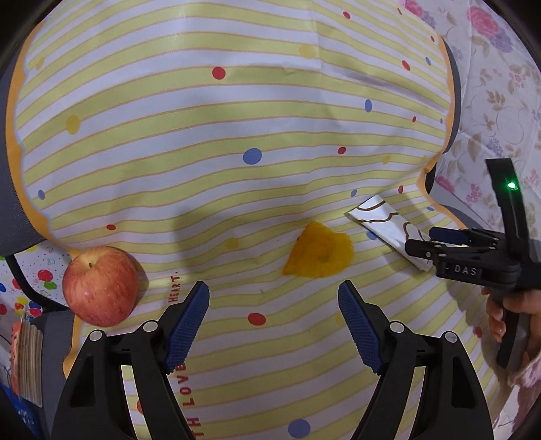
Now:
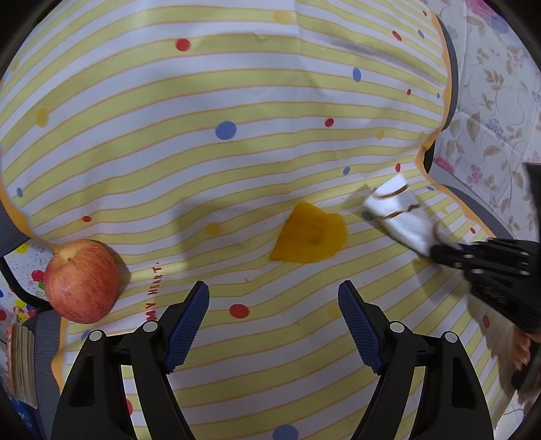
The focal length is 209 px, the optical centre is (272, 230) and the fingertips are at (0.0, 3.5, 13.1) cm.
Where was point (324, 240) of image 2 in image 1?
[332, 257]
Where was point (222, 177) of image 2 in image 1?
[244, 197]
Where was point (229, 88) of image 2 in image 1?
[258, 118]
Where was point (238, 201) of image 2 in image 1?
[256, 219]
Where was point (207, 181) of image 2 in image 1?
[230, 200]
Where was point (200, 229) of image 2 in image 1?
[220, 243]
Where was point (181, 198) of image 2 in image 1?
[205, 215]
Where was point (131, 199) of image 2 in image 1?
[157, 212]
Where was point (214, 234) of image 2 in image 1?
[232, 248]
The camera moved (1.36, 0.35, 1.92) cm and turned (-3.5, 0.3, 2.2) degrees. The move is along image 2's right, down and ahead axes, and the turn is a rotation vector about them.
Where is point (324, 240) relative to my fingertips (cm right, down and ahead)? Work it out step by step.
Same point in image 1: (332, 257)
Lens distortion: small
With the camera's turn undone = (332, 257) rotated by (3.5, -0.3, -2.2) degrees = (331, 242)
Disparity in x = 331 - 324 = 7 px, too small to triangulate
Depth by eye ≈ 18.7 cm
Right of the camera = (x - centre x) × depth / focal length = (324 - 272) × 18.7 / 209 = 4.7 cm
Down from the camera = (y - centre y) × depth / focal length = (240 - 230) × 18.7 / 209 = 0.9 cm
Offset = (right, down, depth) - fingertips = (4.7, 0.9, 18.7) - (0.0, 3.5, 13.1) = (4.7, -2.6, 5.6) cm
Would closing now pinch that exact spot? no
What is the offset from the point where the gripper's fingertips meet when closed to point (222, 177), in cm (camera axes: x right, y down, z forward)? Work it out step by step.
Same point in image 1: (244, 197)
Lens distortion: too large to triangulate
Depth by eye ≈ 15.9 cm
Right of the camera ≈ -4.0 cm
Down from the camera ≈ -4.2 cm
Offset = (right, down, depth) - fingertips = (-4.0, -4.2, 15.9) - (0.0, 3.5, 13.1) = (-4.0, -7.7, 2.8) cm
Would closing now pinch that exact spot? no
